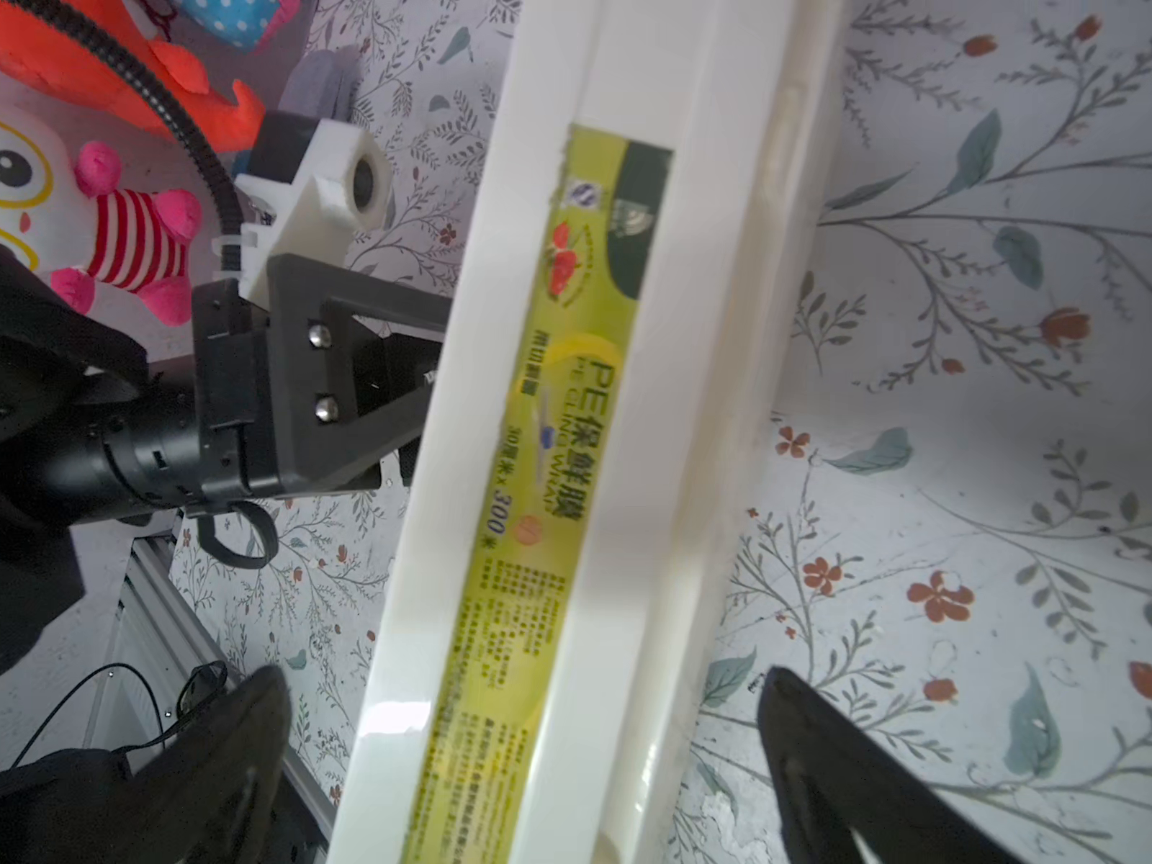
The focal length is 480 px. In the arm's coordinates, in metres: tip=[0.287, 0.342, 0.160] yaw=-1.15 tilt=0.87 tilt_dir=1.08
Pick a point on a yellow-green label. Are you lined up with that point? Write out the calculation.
Yellow-green label: pixel (566, 385)
Going straight down, the gripper lands at: (559, 684)
Offset right in the image ≈ 0.007 m
Offset up in the image ≈ 0.059 m
Image right, in the arm's axes = (cos(yaw), sin(yaw)) = (cos(-1.15), sin(-1.15)) = (0.408, -0.913)
Image up, in the arm's axes = (-sin(yaw), cos(yaw)) = (0.913, 0.408)
Move = offset right × image right + offset up × image up = 0.007 × (0.408, -0.913) + 0.059 × (0.913, 0.408) = (0.057, 0.018) m
Goal = tip + move = (0.287, 0.342) + (0.057, 0.018) = (0.344, 0.360) m
Length of the move = √(0.057² + 0.018²) = 0.060 m
Lined up (within 0.02 m)? 0.060 ≥ 0.02, so no
